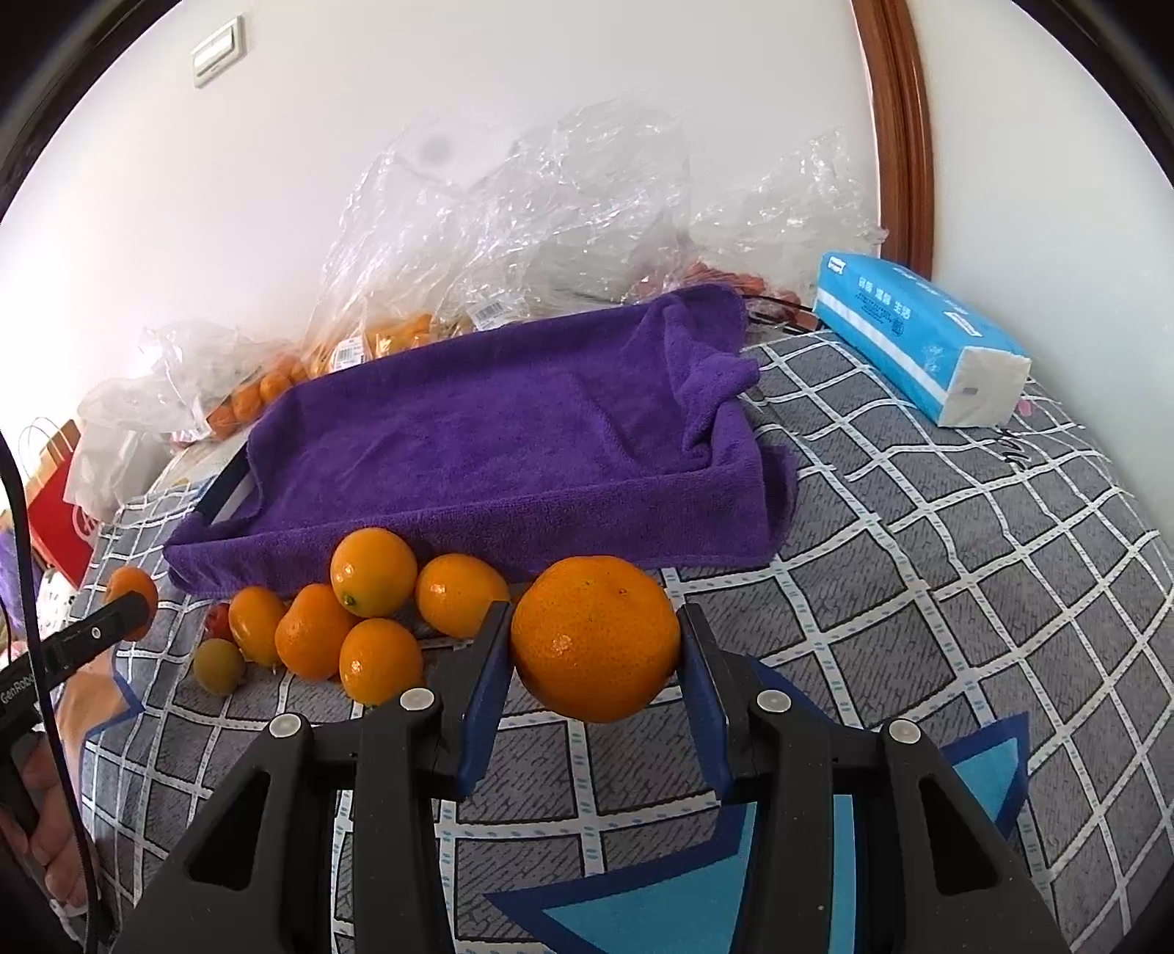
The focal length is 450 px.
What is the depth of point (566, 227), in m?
0.307
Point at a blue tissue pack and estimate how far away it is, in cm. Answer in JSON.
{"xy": [947, 359], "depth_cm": 17.9}
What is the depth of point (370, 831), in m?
0.043
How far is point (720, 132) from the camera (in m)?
0.355
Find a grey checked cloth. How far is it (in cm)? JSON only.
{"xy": [955, 581], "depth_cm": 13.4}
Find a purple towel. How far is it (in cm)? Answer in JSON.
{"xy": [523, 448], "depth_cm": 24.4}
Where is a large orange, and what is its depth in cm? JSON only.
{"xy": [593, 634], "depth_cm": 9.3}
